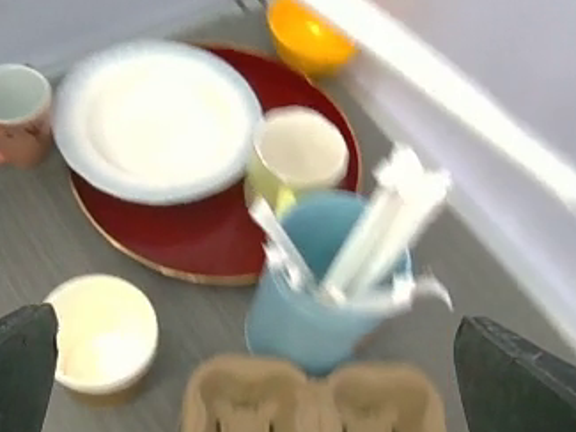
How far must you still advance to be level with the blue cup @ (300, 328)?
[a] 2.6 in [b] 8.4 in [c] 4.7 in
b

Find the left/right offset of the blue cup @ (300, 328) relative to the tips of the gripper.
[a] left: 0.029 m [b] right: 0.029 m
b

